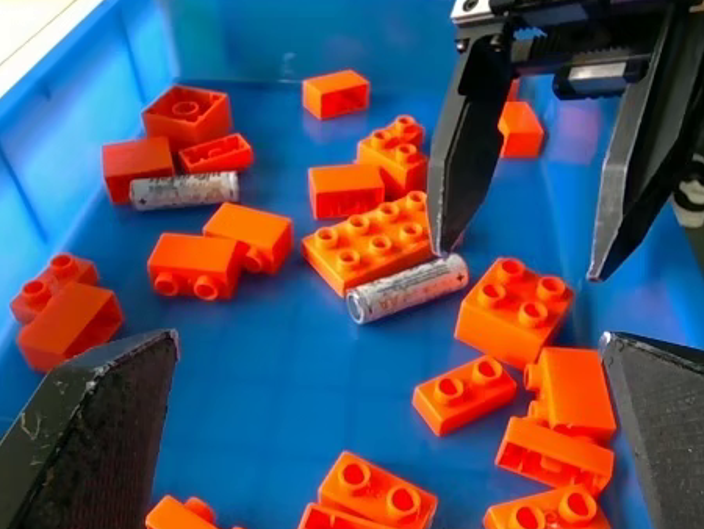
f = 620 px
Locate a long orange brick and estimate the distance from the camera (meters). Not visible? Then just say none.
(369, 240), 0.25m
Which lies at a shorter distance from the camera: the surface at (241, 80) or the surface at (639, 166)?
That would be the surface at (639, 166).
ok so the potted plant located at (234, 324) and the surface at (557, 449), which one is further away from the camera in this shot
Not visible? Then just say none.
none
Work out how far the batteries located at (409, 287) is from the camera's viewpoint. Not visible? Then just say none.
I'd say 0.23m.
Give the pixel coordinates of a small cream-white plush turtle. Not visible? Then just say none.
none
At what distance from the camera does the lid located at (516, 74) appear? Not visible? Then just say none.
none
